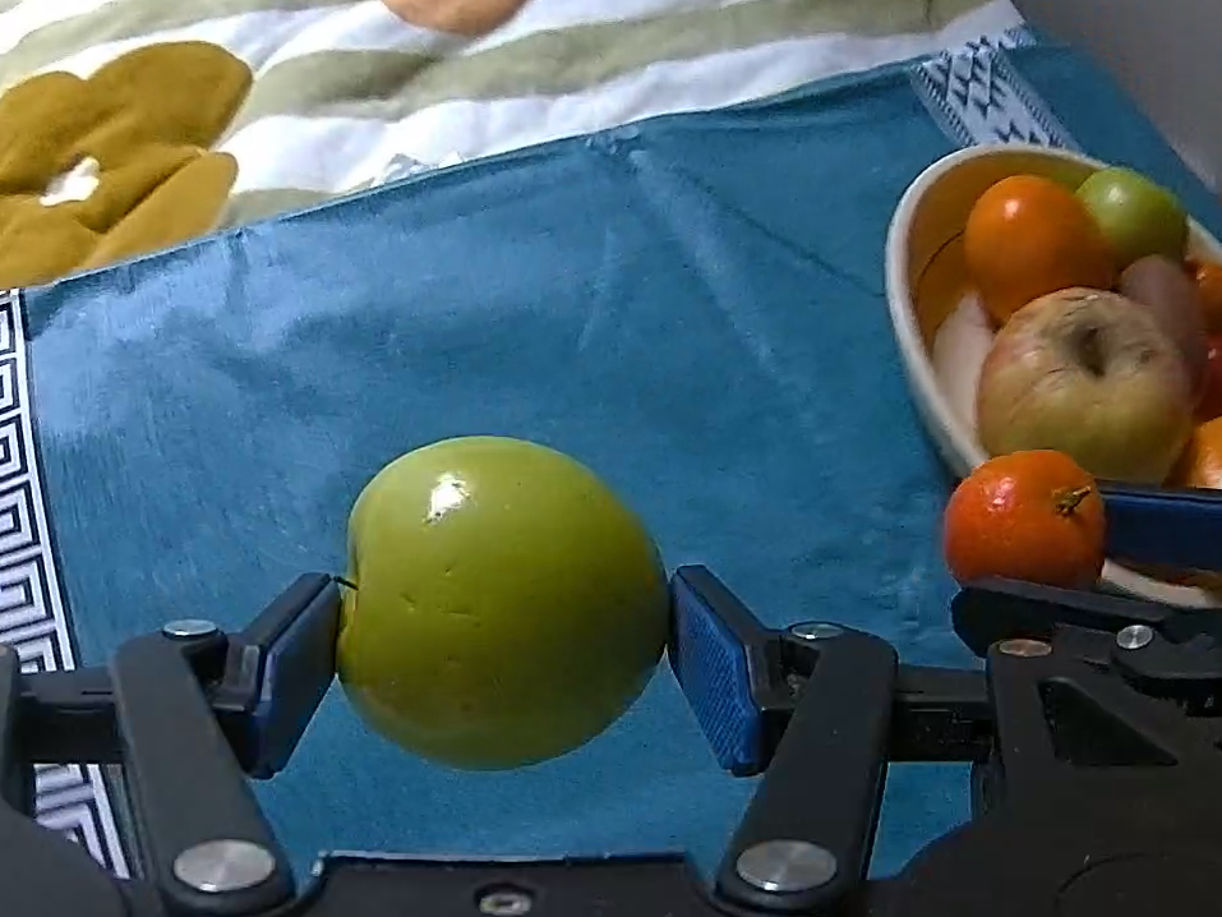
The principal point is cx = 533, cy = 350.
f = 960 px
Determine the vector, in centimeters, from the camera's origin to the green apple, with components along x right, y up, z backward.
(-0.1, -3.0, -12.8)
Estimate the camera-relative 3D coordinates of the mandarin. Units: centimeters. Axes: x right, y up, z backward.
(10.8, -3.0, -17.6)
